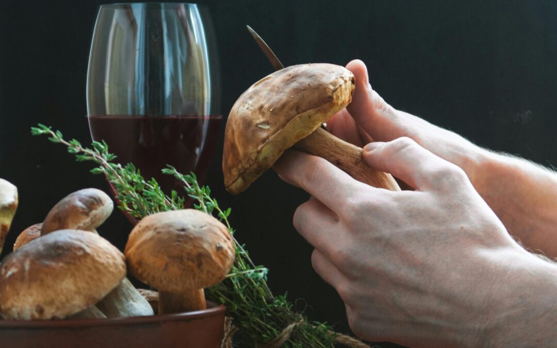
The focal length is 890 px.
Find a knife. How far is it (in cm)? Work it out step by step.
Position in the image: (266, 50)
Edge pixels: (247, 26), (280, 68)
Span in the image = √((280 − 247)² + (68 − 26)²) = 53 px
True span ≈ 3.2 cm
Depth = focal length × true span ÷ span in the image = 890 × 3.2 ÷ 53 = 53.7 cm
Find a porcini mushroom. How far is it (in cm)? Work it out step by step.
Position in the image: (292, 125)
Edge pixels: (225, 135), (350, 100)
Span in the image = √((350 − 225)² + (135 − 100)²) = 130 px
True span ≈ 7.0 cm
Depth = focal length × true span ÷ span in the image = 890 × 7.0 ÷ 130 = 47.9 cm
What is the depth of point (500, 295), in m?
0.457
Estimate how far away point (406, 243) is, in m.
0.475
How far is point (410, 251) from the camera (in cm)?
47.3
